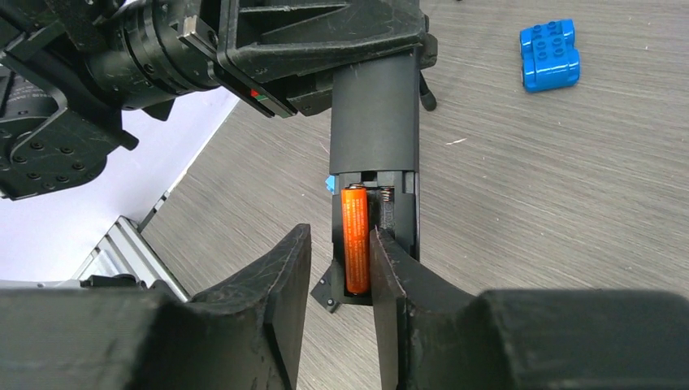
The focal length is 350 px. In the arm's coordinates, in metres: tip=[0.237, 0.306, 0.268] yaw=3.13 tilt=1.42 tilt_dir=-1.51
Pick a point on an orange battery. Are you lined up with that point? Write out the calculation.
Orange battery: pixel (355, 202)
Spot straight below the gripper: (339, 235)
Offset right in the picture ≈ 0.014 m
Offset up in the picture ≈ 0.005 m
Picture right, in the arm's axes = (cos(yaw), sin(yaw)) = (cos(3.13), sin(3.13)) = (-1.000, 0.012)
Picture up, in the arm's axes = (-sin(yaw), cos(yaw)) = (-0.012, -1.000)
Move = offset right × picture right + offset up × picture up = 0.014 × (-1.000, 0.012) + 0.005 × (-0.012, -1.000) = (-0.014, -0.005) m
Target = tip + move = (0.237, 0.306) + (-0.014, -0.005) = (0.223, 0.301) m
Distance to move = √((-0.014)² + (-0.005)²) = 0.015 m
Lined up (within 0.02 m)? 0.015 < 0.02, so yes
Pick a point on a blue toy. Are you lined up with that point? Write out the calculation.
Blue toy: pixel (546, 40)
Spot straight below the gripper: (339, 235)
Offset right in the picture ≈ 0.158 m
Offset up in the picture ≈ 0.296 m
Picture right, in the arm's axes = (cos(yaw), sin(yaw)) = (cos(3.13), sin(3.13)) = (-1.000, 0.012)
Picture up, in the arm's axes = (-sin(yaw), cos(yaw)) = (-0.012, -1.000)
Move = offset right × picture right + offset up × picture up = 0.158 × (-1.000, 0.012) + 0.296 × (-0.012, -1.000) = (-0.162, -0.294) m
Target = tip + move = (0.237, 0.306) + (-0.162, -0.294) = (0.075, 0.012) m
Distance to move = √((-0.162)² + (-0.294)²) = 0.336 m
Lined up (within 0.02 m)? 0.336 ≥ 0.02, so no
